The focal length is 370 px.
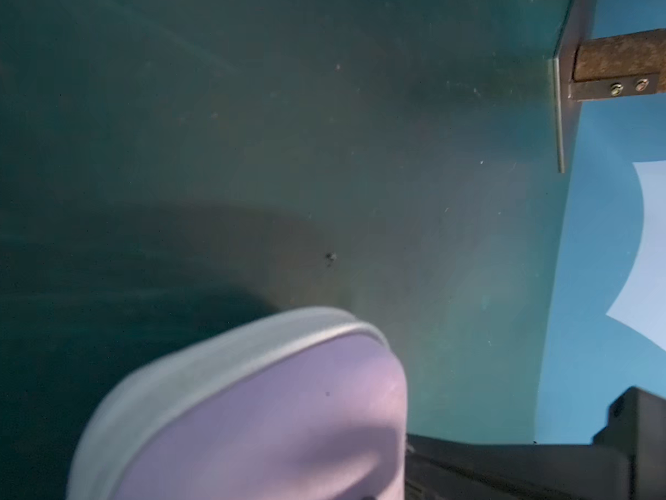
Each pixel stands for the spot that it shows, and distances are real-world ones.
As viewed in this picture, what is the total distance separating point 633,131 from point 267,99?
22.08 inches

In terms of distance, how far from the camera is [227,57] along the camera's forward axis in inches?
3.51

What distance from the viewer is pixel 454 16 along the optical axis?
6.42 inches

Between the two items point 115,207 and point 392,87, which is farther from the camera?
point 392,87

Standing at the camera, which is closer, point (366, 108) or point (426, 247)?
point (366, 108)

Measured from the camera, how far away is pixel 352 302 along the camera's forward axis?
0.132 m

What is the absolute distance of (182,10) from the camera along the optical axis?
0.082m

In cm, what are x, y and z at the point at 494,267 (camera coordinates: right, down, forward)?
(12.0, 1.2, 25.5)

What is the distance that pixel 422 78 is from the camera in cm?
14.9

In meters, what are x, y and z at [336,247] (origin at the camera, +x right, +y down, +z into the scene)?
(0.002, 0.000, 0.123)

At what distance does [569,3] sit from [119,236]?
0.405 metres

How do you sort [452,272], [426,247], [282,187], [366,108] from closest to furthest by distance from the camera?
[282,187]
[366,108]
[426,247]
[452,272]

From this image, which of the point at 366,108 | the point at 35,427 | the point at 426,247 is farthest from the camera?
the point at 426,247

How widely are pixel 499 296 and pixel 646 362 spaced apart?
0.401 m

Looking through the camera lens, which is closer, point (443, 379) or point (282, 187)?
point (282, 187)

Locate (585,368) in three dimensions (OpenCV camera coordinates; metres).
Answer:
(0.404, 0.177, 0.512)

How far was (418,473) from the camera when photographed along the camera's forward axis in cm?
11.4

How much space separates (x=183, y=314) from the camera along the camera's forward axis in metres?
0.088

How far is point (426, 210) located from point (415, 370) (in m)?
0.075

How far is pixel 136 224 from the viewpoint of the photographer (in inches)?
3.14

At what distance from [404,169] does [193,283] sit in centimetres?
9.2

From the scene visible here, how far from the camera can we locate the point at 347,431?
8.5 centimetres

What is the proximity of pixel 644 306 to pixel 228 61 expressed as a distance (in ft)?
2.013
